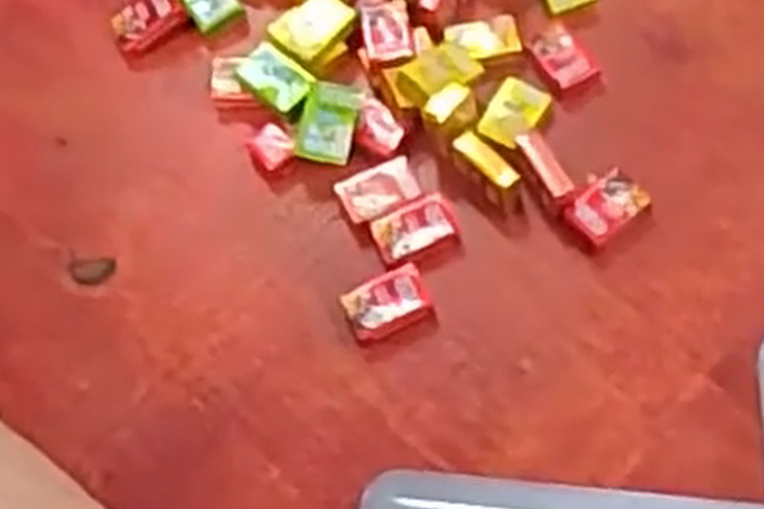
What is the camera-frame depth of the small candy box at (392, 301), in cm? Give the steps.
Edges: (348, 324), (426, 287)
Real size across the view ≈ 2.7 cm
Apparent size = √((426 − 348)² + (324 − 287)²) = 86 px
Focal length ≈ 1190 px
Distance from the camera = focal length × real size / apparent size = 1190 × 2.7 / 86 = 37.4 cm
